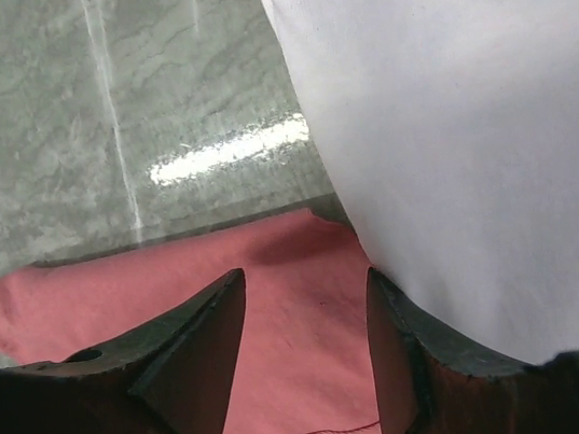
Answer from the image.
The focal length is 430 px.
Query: What's the as-the-crow-flies distance from the point at (232, 177) to the point at (42, 32), in centimeters? Digits only.
Result: 9.0
Query: distance from camera to the point at (232, 177), in centimeters? Digits only.
Result: 16.1
Query: Please tell me the depth of the point at (550, 257) as seen from the camera. (in centimeters) Digits only.
Result: 11.6
Query: How far does the point at (382, 53) lie from the point of view of this shot, in centimeters? Digits only.
Result: 11.9
Query: distance from camera to the point at (387, 35), in centimeters? Digits only.
Result: 11.6
